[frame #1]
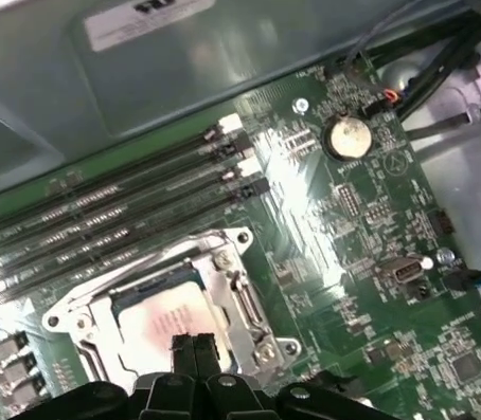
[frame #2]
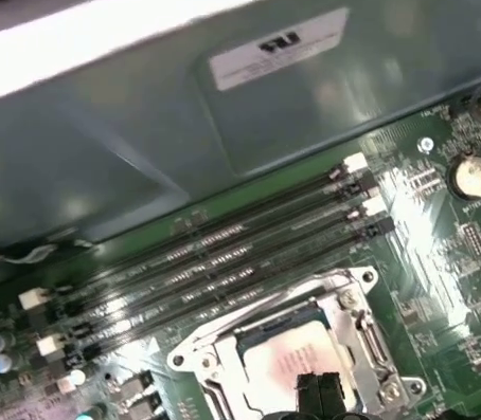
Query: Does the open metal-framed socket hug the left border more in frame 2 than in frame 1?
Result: no
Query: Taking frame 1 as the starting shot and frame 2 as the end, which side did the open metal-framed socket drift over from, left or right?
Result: left
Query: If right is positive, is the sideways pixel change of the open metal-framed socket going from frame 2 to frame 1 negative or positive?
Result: negative
